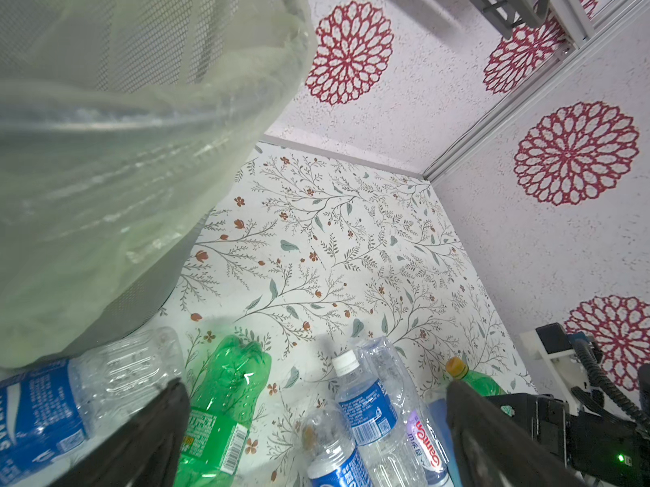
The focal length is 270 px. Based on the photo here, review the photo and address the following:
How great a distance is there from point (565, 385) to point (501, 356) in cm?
28.9

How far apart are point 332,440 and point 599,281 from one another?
24.69 inches

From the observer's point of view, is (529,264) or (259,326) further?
(529,264)

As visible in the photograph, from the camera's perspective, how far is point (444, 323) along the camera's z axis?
52.1cm

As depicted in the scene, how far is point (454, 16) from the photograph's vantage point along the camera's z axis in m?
0.462

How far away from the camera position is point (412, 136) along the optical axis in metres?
0.683

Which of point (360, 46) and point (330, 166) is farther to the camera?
point (330, 166)

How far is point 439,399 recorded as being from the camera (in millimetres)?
430

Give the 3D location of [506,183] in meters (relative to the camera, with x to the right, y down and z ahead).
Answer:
(0.453, -0.140, 0.676)

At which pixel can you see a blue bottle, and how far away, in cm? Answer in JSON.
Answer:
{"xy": [38, 412], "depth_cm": 17.8}

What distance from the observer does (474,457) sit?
8.2 centimetres

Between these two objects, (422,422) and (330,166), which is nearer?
(422,422)

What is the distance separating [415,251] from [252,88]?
53.5 centimetres

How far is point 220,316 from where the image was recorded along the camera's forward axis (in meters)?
0.326

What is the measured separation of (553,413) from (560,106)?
610mm

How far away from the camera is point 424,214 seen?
0.677 m

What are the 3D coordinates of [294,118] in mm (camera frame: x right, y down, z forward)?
(-62, -236, 548)

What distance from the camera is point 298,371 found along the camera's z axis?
13.51 inches
